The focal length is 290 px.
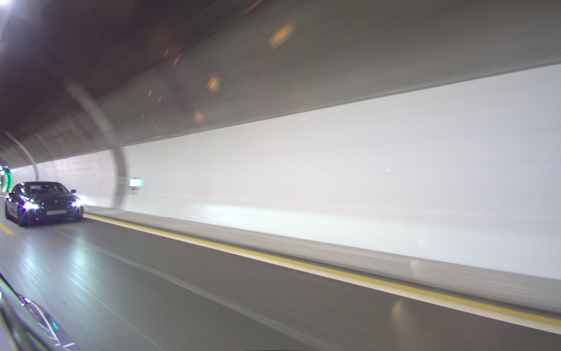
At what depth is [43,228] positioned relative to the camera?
9372mm

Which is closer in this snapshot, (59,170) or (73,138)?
(73,138)

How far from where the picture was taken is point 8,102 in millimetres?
18694

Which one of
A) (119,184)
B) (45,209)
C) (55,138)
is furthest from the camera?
(55,138)

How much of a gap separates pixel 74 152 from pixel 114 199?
6.47m

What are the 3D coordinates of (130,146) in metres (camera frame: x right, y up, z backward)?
(-6.73, 1.26, -13.44)

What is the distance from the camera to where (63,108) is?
15.4m

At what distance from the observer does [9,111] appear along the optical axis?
20.3 m

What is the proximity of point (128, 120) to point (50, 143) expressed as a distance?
1307 cm

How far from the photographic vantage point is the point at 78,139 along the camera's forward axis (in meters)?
17.3

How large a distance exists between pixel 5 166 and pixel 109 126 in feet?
123

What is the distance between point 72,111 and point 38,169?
17.0 metres

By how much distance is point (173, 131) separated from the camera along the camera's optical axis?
35.2ft

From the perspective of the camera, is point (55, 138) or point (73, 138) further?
point (55, 138)

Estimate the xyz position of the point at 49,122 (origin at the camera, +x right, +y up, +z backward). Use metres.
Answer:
(-14.08, 3.14, -18.10)

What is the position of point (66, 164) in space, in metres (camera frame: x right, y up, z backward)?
(-15.05, 0.68, -20.92)

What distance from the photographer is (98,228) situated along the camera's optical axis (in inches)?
375

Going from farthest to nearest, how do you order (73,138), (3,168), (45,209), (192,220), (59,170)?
1. (3,168)
2. (59,170)
3. (73,138)
4. (45,209)
5. (192,220)

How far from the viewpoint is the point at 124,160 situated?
14273 millimetres

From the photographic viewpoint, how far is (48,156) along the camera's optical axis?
23.3 metres

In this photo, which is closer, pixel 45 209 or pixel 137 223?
pixel 137 223

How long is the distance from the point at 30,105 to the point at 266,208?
59.1 feet

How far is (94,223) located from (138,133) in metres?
4.00
